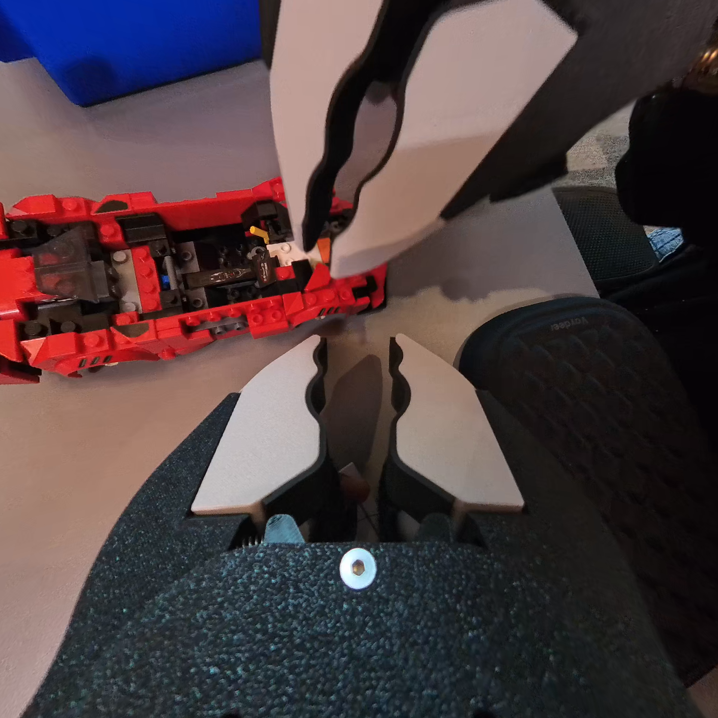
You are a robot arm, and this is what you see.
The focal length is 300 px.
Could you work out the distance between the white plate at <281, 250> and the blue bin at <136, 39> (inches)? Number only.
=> 4.9
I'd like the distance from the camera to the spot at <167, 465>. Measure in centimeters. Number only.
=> 7.2
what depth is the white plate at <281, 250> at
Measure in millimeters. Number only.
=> 141
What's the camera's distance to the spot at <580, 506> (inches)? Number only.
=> 2.4
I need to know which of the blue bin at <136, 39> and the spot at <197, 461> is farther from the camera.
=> blue bin at <136, 39>
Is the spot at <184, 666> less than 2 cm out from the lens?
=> No.
